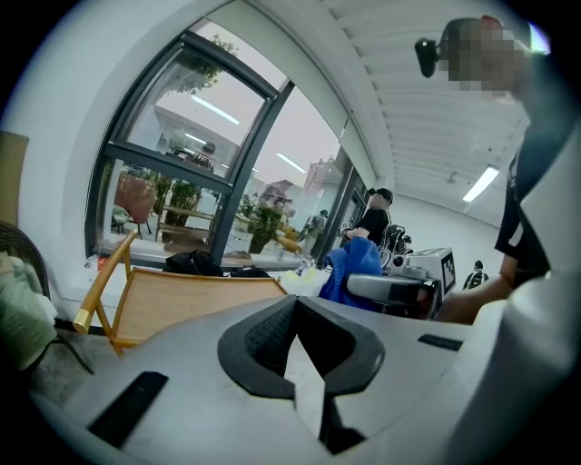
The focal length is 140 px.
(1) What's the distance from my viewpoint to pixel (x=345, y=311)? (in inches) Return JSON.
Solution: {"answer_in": 3}
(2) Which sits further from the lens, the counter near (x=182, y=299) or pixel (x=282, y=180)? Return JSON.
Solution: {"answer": "pixel (x=282, y=180)"}
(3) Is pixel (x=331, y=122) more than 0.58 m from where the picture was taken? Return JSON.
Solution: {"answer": true}
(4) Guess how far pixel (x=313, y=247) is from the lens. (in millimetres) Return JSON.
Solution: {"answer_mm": 2141}
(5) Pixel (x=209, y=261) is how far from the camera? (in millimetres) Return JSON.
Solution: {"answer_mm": 856}
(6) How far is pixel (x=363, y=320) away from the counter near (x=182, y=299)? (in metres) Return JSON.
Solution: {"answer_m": 0.52}
